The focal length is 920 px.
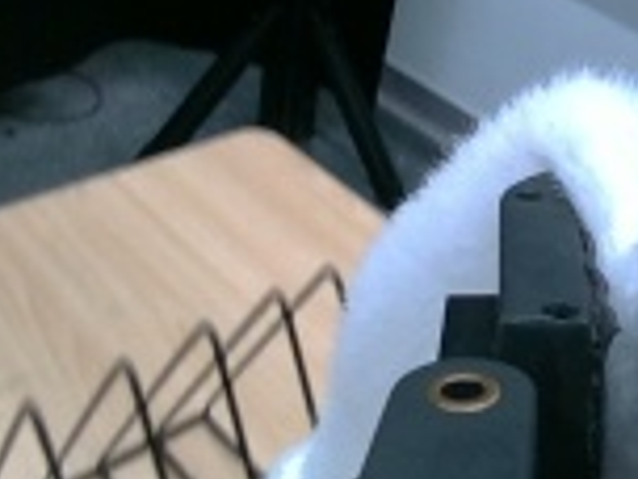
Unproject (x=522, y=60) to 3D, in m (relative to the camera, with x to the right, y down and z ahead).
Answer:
(0.388, -0.341, 1.695)

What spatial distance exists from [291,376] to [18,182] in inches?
51.33

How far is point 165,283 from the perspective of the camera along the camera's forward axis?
636 mm

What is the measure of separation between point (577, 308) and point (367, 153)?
155.5 centimetres

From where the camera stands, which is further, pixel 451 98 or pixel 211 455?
pixel 451 98

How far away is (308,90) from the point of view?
5.796 ft

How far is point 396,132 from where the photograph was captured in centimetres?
198.8

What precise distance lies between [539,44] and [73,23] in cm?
86.6

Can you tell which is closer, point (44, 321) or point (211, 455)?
point (211, 455)

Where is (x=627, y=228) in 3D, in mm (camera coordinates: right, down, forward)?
(34, -1, 97)

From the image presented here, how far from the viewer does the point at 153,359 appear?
58.3 cm

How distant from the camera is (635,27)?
1471mm

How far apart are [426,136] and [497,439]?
1927mm

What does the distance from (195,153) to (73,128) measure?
1229 millimetres

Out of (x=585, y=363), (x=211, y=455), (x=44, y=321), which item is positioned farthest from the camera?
(x=44, y=321)

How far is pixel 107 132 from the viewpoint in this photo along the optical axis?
191.8 cm

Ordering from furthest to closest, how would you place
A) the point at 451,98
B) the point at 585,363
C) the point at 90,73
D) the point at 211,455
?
the point at 90,73 → the point at 451,98 → the point at 211,455 → the point at 585,363

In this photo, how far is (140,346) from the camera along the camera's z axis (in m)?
0.590

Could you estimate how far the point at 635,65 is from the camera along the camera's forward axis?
150.1 cm

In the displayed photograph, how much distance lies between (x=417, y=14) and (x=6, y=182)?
32.41 inches

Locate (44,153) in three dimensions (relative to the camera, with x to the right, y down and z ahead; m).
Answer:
(-0.490, -0.163, 1.841)

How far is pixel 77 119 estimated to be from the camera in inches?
76.58
